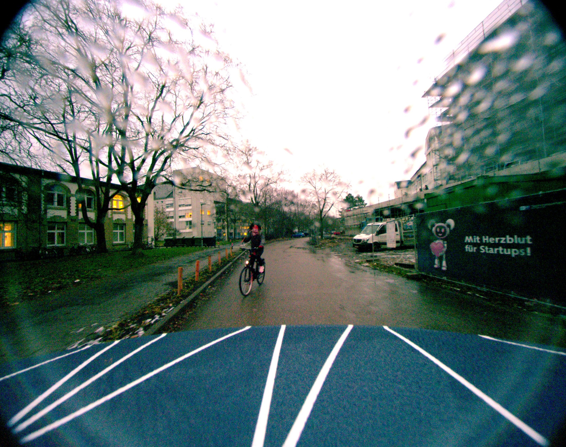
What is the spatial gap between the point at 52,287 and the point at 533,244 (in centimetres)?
1178

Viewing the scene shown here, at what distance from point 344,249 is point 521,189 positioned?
14296 mm

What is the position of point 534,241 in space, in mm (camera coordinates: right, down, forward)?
(4190, 271, 3331)

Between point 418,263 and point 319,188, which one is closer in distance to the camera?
point 418,263

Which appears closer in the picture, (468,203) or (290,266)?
(468,203)

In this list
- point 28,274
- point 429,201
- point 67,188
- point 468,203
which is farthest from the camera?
point 67,188

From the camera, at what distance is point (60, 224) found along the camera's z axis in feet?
62.5

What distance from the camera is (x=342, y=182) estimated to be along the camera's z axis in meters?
27.3

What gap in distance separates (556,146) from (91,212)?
140 ft

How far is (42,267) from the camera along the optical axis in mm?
10563

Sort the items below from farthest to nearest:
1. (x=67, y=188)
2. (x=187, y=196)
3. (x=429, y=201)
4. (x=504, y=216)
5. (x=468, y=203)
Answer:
1. (x=187, y=196)
2. (x=67, y=188)
3. (x=429, y=201)
4. (x=468, y=203)
5. (x=504, y=216)

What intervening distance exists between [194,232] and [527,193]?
56921mm

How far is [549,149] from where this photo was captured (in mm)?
16637

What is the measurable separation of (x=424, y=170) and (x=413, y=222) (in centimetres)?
6602

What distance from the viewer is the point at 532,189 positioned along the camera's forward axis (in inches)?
196

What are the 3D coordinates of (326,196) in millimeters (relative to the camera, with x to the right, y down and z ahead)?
(6149, -4244, 28966)

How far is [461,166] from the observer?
2465cm

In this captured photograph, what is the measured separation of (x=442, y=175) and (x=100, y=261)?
152ft

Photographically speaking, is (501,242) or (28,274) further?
(28,274)

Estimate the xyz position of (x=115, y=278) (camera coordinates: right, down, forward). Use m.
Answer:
(-6.40, 2.00, 7.54)

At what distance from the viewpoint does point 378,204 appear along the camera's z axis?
33.4 meters

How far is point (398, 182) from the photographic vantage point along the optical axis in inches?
3074

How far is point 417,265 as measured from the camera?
604cm
